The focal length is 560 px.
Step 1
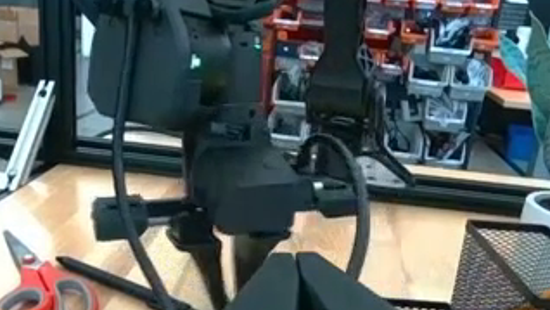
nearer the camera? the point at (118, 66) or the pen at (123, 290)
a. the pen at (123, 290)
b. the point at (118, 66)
b. the point at (118, 66)

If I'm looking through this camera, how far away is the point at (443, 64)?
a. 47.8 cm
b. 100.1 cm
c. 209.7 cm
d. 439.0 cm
c. 209.7 cm

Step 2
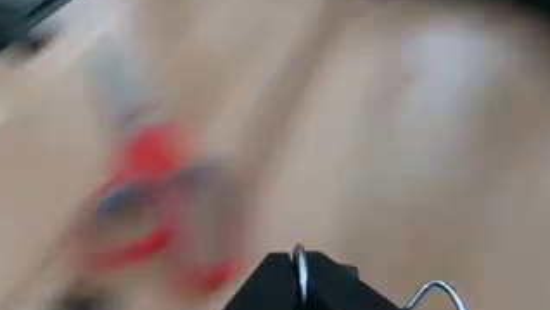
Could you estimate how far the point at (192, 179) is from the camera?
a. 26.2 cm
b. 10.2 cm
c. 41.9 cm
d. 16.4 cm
a. 26.2 cm

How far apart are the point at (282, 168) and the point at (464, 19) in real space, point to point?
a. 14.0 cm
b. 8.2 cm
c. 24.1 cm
c. 24.1 cm

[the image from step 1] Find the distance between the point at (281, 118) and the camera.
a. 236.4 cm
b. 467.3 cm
a. 236.4 cm

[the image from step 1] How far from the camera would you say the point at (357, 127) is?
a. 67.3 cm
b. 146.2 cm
a. 67.3 cm

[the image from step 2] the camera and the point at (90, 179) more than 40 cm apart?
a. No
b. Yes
a. No

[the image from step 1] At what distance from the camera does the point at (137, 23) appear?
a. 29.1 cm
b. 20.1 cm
a. 29.1 cm

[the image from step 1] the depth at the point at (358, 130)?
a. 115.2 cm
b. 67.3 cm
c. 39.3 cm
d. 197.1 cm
b. 67.3 cm

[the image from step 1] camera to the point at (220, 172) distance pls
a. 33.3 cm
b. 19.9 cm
a. 33.3 cm

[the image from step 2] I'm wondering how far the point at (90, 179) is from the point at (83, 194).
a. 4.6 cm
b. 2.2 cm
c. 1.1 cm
c. 1.1 cm

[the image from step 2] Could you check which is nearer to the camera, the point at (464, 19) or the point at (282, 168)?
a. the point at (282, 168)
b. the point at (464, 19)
a. the point at (282, 168)

